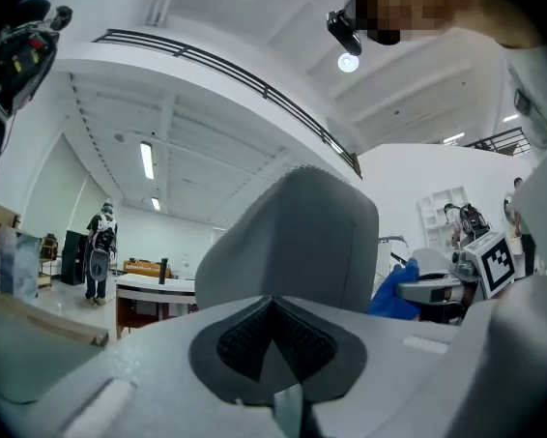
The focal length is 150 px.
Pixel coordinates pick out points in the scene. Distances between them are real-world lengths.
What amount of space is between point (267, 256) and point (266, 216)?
0.147 ft

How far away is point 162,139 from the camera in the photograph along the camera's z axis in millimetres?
1847

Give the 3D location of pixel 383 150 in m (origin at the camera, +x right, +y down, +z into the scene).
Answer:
(2.895, -1.841, 3.179)

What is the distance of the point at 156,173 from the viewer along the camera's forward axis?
2.926 m

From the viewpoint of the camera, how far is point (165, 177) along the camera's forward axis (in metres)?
3.027

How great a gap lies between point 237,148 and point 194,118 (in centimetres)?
86.1

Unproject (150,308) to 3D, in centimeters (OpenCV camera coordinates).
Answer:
(-94.4, 68.2, 79.1)

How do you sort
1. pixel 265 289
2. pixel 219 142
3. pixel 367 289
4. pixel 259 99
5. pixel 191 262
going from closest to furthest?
pixel 265 289, pixel 367 289, pixel 259 99, pixel 219 142, pixel 191 262

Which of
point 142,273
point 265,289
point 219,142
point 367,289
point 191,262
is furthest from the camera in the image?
point 191,262

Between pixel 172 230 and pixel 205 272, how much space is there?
6.469 m

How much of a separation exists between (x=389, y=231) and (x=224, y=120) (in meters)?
3.811

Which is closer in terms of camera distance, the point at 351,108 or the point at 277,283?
the point at 277,283

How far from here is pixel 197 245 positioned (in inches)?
225.59

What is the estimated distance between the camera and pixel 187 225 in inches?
222.90

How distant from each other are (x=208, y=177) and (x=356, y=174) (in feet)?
11.530

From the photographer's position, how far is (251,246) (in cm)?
16.1

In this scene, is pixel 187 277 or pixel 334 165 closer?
pixel 334 165

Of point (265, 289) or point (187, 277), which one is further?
point (187, 277)

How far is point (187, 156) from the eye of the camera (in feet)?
8.216

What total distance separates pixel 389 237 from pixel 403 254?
0.911 m

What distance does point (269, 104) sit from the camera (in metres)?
1.752

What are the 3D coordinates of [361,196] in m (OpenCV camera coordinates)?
(0.171, -0.044, 0.259)

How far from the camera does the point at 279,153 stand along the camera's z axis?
97.63 inches
